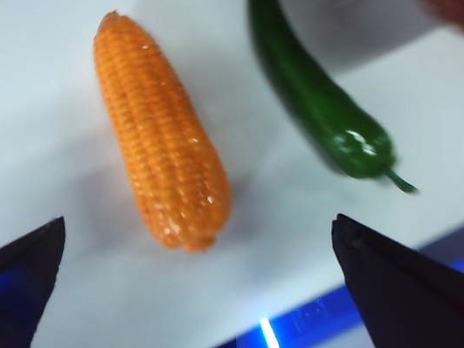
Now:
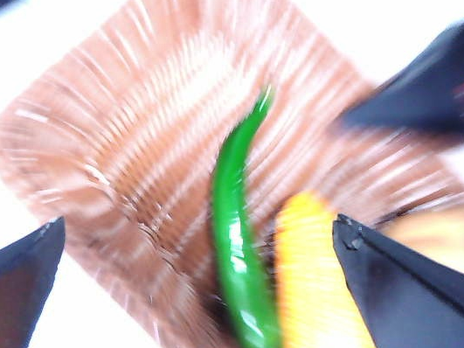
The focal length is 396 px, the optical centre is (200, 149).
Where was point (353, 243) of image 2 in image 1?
on the gripper
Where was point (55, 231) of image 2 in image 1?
on the gripper
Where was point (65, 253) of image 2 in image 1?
on the gripper
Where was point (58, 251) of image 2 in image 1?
on the gripper
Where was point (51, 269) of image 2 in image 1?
on the gripper
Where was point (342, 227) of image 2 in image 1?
on the gripper
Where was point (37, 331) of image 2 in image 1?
on the gripper
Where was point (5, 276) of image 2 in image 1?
on the gripper
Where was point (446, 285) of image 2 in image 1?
on the gripper
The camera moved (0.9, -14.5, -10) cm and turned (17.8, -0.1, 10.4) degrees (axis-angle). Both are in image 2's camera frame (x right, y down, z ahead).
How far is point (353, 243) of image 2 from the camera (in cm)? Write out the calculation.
Same point in image 1: it moves with the camera, so can't triangulate
Depth ≈ 10.1 cm
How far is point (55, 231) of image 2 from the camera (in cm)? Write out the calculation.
Same point in image 1: it moves with the camera, so can't triangulate
Depth ≈ 10.9 cm
